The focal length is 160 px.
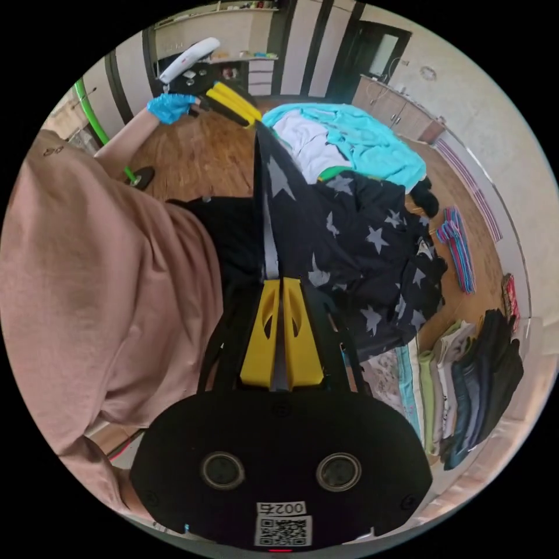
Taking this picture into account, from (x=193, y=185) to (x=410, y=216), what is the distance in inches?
55.99

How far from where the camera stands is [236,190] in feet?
3.58

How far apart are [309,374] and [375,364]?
0.74 metres

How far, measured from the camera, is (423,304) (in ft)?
1.33

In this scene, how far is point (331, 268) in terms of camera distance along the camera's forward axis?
382 millimetres

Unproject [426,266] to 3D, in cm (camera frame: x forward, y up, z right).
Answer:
(42.9, 5.5, 50.7)

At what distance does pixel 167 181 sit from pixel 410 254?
5.571ft

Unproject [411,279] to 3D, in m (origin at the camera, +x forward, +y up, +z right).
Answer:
(0.409, 0.009, 0.404)

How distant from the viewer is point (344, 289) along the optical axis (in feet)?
1.25

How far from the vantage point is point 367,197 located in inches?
16.44

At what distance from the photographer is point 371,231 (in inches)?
16.63

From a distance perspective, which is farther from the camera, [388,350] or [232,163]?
[232,163]

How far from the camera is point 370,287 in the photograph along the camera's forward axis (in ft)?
1.30

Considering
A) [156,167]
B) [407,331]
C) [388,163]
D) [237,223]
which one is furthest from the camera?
[156,167]

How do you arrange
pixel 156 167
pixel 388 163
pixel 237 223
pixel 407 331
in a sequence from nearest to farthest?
pixel 237 223
pixel 407 331
pixel 388 163
pixel 156 167

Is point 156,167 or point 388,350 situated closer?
point 388,350

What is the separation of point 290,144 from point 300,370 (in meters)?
0.77

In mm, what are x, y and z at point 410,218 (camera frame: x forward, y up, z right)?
(473, 243, 491)

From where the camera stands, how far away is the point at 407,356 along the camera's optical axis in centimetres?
40.1

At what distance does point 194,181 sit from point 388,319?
1.51 m

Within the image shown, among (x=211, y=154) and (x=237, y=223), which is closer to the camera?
(x=237, y=223)

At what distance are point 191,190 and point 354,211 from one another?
1.22 meters

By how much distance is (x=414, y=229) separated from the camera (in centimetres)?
46.1
